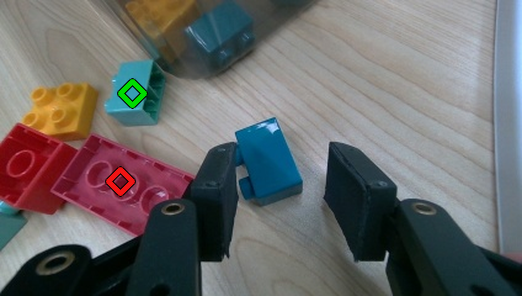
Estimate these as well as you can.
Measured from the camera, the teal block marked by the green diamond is 5.3 inches away.
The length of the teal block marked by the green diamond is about 1.4 inches.
